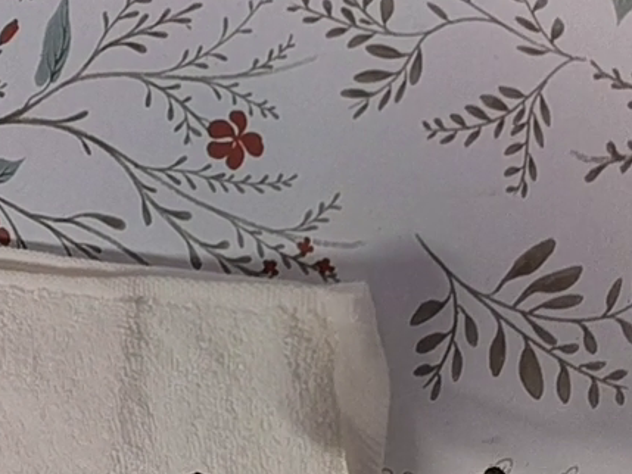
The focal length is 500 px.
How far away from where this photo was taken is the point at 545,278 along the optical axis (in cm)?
10.9

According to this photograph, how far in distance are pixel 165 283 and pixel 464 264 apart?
0.076m

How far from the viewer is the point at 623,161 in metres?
0.103

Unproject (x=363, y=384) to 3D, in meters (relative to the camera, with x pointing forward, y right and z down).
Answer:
(0.120, 0.011, 0.037)

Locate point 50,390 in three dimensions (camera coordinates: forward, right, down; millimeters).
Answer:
(141, -85, 49)

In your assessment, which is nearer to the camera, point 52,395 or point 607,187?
point 607,187

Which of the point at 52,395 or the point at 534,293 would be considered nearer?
the point at 534,293

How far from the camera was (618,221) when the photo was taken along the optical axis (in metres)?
0.104

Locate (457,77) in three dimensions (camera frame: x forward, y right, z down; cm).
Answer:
(11.0, 3.3, -3.7)

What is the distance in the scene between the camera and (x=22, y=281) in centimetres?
13.9

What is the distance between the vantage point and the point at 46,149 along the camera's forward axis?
13.3 cm

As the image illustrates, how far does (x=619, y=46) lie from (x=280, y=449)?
0.135 meters

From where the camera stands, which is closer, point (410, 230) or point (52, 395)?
point (410, 230)

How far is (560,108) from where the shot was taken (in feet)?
0.345

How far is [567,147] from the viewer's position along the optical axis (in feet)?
0.347

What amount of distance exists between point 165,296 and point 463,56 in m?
0.096

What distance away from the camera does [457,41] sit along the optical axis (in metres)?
0.109

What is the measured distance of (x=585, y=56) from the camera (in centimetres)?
10.3

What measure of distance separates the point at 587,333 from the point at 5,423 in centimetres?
18.6

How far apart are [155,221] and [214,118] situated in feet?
0.102

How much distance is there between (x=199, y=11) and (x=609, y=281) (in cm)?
12.4
